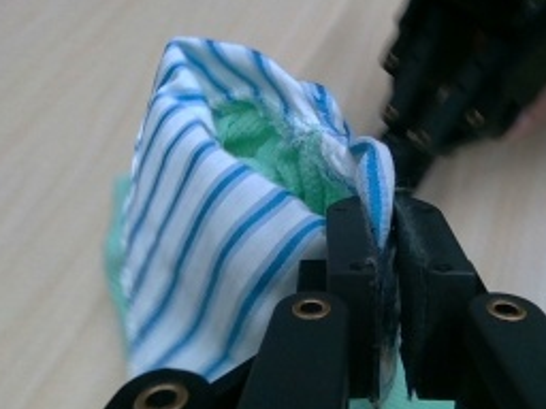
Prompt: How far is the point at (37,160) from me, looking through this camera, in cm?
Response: 28.0 centimetres or so.

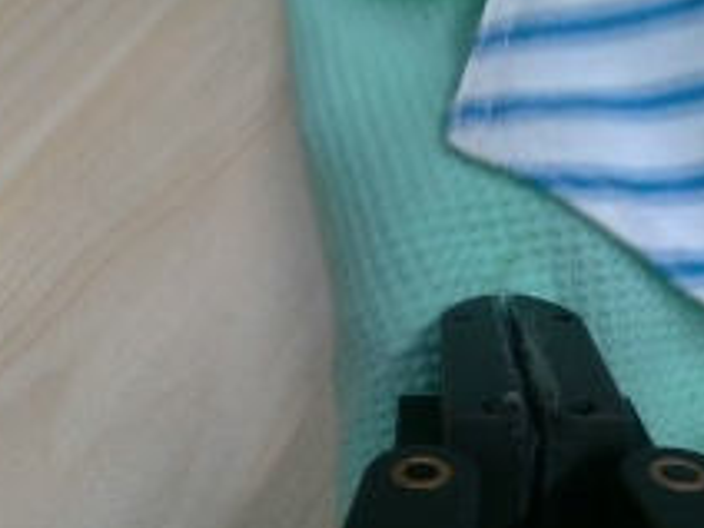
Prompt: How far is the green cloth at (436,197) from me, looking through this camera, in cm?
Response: 10.0 centimetres or so.

